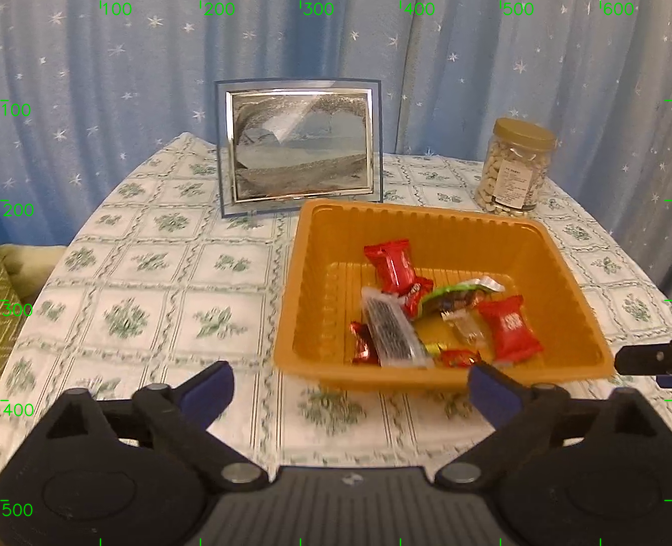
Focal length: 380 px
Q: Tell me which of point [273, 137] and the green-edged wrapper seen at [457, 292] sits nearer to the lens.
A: The green-edged wrapper seen at [457, 292] is closer.
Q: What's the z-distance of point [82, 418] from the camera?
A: About 7.5 centimeters.
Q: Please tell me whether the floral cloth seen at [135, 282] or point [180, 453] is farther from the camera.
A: The floral cloth seen at [135, 282] is more distant.
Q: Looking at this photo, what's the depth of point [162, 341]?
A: 31.1 centimeters from the camera.
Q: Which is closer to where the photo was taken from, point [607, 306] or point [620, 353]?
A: Closer: point [620, 353]
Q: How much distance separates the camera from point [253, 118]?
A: Roughly 42.6 centimeters from the viewpoint.
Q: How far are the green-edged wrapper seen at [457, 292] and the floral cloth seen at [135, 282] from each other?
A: The distance is about 33.0 centimeters.
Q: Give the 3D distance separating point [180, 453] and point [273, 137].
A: Close to 42.9 centimeters.
